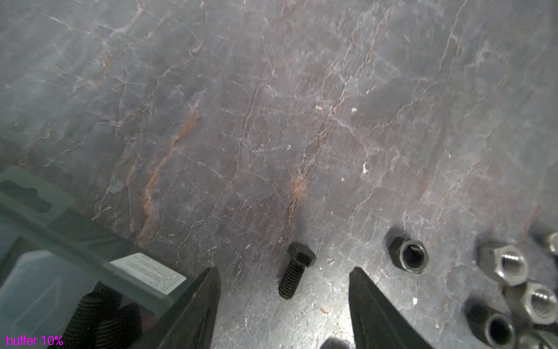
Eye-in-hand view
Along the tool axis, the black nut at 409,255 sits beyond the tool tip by 0.03 meters.
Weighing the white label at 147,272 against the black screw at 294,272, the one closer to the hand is the black screw.
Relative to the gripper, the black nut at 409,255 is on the right.
